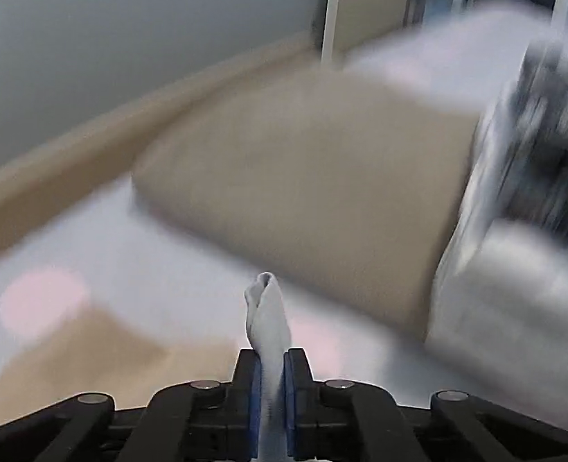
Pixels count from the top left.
Q: depth from camera for pixel column 326, row 114
Options: 47 centimetres | 24 centimetres
A: 47 centimetres
Q: What depth does the camera see pixel column 518, row 104 at?
Options: 33 centimetres | 10 centimetres | 18 centimetres
A: 33 centimetres
Q: Between pixel column 472, row 226 and pixel column 347, row 26, which is nearer the lens?
Options: pixel column 347, row 26 | pixel column 472, row 226
A: pixel column 472, row 226
Q: Looking at this photo, what's the depth of pixel column 32, row 165?
Options: 123 centimetres | 227 centimetres
A: 123 centimetres
Q: Answer this for the image: pixel column 280, row 6 closer to the camera than pixel column 140, row 308?
Options: Yes | No
A: No
Q: Let me check the distance from pixel column 472, row 226 to pixel column 518, row 104.
Options: 11 centimetres | 5 centimetres | 1 centimetre | 2 centimetres
A: 11 centimetres
Q: Can you measure pixel column 347, row 26 to pixel column 326, row 114?
Options: 767 centimetres | 366 centimetres | 174 centimetres
A: 174 centimetres
Q: Straight-line distance, pixel column 140, row 308 to pixel column 32, row 165?
Options: 22 centimetres | 227 centimetres | 48 centimetres | 104 centimetres
A: 104 centimetres
